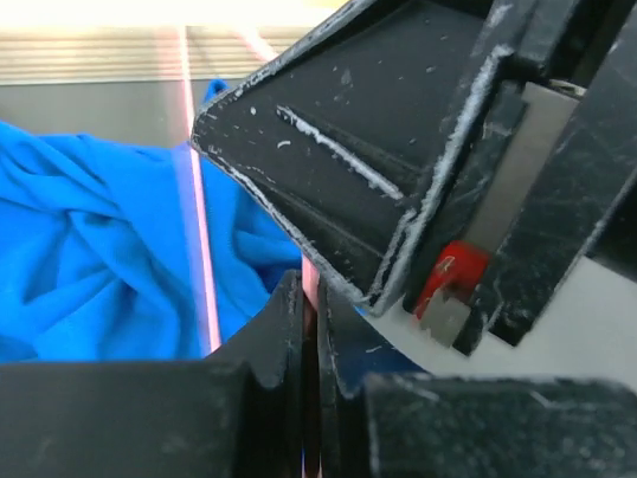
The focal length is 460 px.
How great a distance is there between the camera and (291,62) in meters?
0.105

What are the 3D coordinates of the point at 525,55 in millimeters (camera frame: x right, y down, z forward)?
(30, -27, 67)

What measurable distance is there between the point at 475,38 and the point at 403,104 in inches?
0.71

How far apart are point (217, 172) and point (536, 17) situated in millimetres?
212

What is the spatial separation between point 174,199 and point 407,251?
18.2cm

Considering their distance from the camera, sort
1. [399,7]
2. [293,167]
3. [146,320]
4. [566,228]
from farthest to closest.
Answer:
1. [146,320]
2. [293,167]
3. [399,7]
4. [566,228]

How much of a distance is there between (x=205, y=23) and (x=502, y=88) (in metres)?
0.270

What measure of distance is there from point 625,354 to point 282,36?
324 mm

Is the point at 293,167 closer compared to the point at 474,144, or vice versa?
the point at 474,144

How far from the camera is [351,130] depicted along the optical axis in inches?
3.97

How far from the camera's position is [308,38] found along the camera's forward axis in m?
0.099

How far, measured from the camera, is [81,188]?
0.790 feet

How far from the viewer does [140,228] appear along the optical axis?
233 mm

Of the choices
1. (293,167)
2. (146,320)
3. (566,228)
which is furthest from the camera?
(146,320)

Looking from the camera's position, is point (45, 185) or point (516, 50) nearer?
point (516, 50)

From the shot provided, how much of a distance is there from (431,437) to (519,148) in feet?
0.184

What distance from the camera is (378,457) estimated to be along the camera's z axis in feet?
0.103

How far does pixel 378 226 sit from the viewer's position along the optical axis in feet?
0.323

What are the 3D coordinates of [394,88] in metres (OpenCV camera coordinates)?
(0.015, -0.031, 0.093)

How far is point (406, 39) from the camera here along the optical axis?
3.51 inches

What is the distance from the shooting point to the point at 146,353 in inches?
8.92

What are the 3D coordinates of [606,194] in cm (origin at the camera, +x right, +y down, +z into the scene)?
(3.9, -0.6, 6.2)

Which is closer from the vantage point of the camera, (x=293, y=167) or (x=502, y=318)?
(x=502, y=318)
